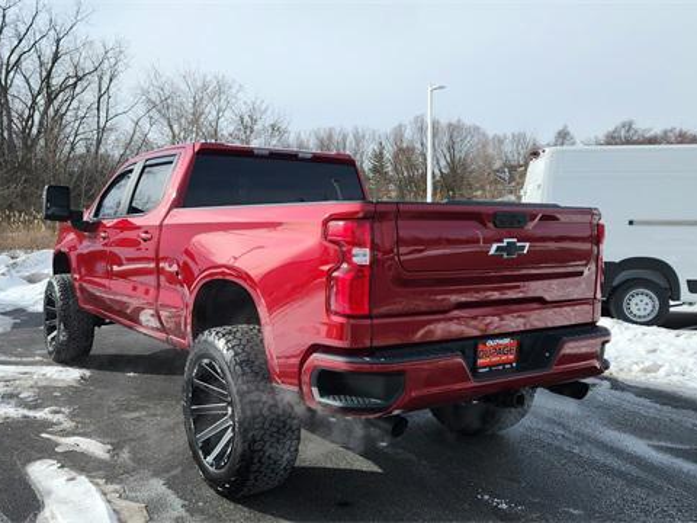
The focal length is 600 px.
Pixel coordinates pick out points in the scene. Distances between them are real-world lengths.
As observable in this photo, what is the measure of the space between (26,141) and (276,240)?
1356 inches

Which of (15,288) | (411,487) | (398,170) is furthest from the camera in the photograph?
(398,170)

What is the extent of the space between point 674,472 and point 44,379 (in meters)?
4.88

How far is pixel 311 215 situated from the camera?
8.81 feet

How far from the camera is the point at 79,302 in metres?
5.46

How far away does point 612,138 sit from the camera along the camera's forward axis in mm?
73877

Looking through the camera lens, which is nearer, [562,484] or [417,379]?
[417,379]

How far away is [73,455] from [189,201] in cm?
178

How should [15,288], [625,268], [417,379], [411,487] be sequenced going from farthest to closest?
[15,288] > [625,268] > [411,487] > [417,379]

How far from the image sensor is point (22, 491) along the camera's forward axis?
9.98ft

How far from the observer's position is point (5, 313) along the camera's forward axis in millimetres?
8806

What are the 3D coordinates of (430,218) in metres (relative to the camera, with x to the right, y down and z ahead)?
(0.36, -0.19, 2.66)

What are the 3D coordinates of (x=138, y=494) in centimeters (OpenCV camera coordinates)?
(-110, 122, 308)

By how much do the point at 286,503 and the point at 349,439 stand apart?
93 cm

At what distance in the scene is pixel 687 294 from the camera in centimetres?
858

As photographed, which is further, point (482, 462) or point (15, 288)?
point (15, 288)

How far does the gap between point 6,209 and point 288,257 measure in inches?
850

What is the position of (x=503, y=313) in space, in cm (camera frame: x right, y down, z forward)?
(74, 25, 294)

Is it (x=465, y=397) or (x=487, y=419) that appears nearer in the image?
(x=465, y=397)

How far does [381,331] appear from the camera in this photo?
2527mm

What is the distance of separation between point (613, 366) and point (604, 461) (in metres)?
2.60

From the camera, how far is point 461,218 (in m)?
2.77

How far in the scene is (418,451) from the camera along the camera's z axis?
3.85 metres
